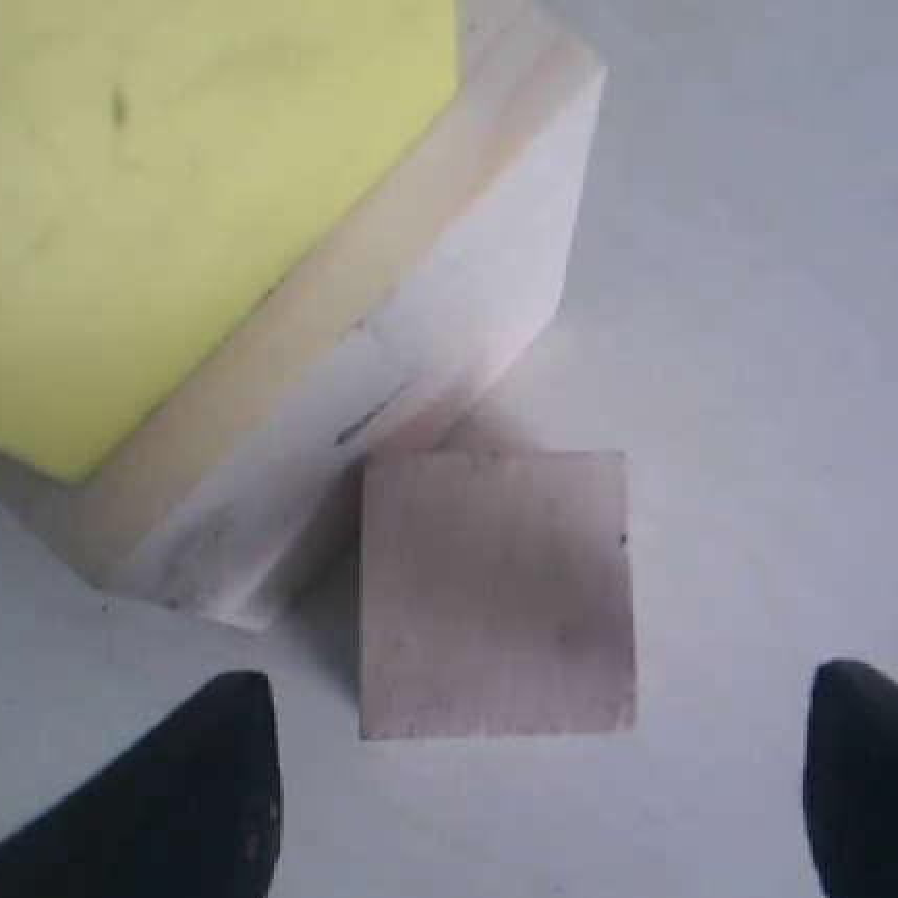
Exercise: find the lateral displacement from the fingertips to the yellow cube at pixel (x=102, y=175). Left: 32 millimeters.
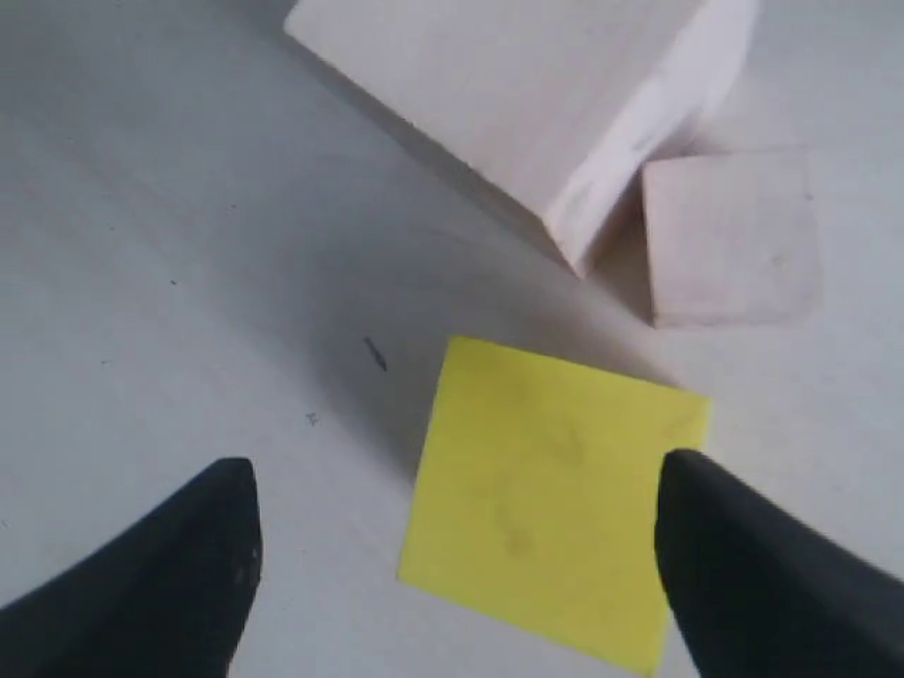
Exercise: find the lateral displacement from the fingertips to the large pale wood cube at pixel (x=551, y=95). Right: 20 millimeters.
